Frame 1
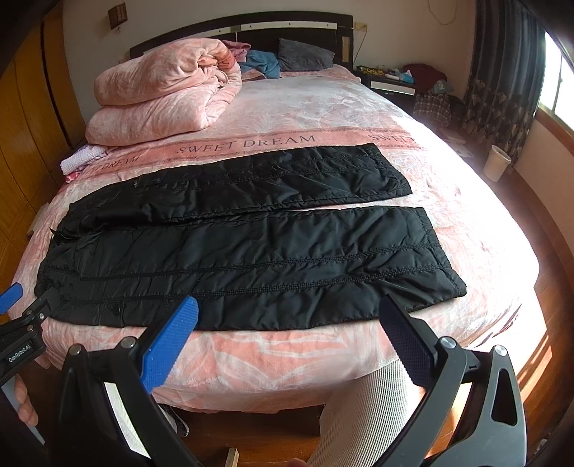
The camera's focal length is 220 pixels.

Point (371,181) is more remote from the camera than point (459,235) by 0.10 m.
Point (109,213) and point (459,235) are 0.67 m apart.
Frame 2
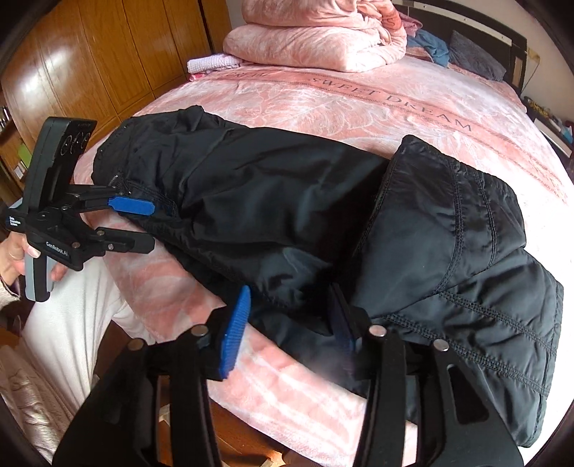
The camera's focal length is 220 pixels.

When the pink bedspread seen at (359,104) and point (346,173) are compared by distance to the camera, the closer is point (346,173).
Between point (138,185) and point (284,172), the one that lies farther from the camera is point (138,185).
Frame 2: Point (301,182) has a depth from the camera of 0.17 m.
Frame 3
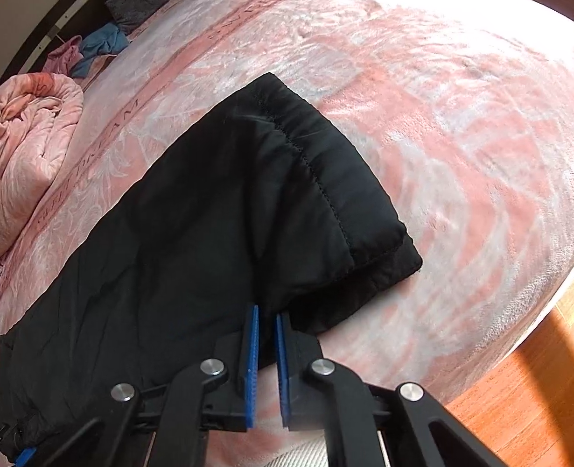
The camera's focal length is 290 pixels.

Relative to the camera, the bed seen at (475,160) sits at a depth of 0.14 m.
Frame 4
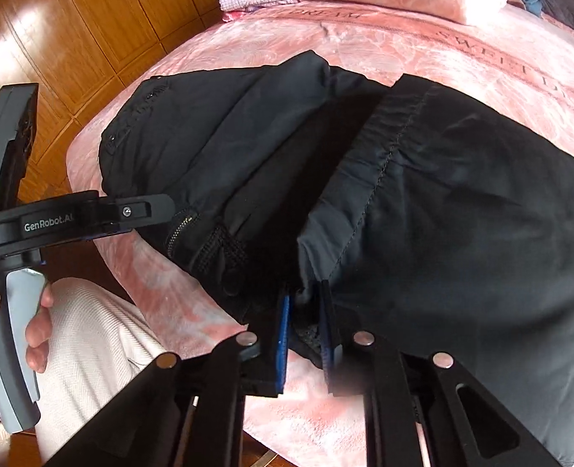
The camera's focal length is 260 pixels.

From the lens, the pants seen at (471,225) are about 0.12 m away.
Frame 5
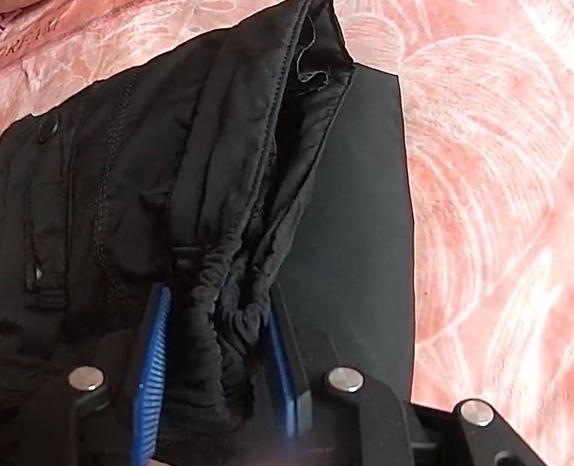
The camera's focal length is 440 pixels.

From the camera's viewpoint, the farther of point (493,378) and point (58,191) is point (58,191).
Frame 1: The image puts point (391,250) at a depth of 0.29 m.
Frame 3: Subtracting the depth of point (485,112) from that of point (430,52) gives 0.05 m.
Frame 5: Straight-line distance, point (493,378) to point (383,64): 0.21 m.
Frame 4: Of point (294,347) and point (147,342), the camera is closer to point (294,347).
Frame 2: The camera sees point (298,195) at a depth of 0.16 m.
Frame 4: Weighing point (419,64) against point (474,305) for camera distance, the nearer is point (474,305).
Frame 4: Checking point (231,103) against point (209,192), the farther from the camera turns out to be point (231,103).
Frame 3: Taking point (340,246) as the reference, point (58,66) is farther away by 0.83 m.
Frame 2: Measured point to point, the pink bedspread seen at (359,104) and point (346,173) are 0.27 m apart.
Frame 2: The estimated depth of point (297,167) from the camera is 0.18 m.
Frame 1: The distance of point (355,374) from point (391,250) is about 0.17 m.
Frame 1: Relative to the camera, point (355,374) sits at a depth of 0.20 m.
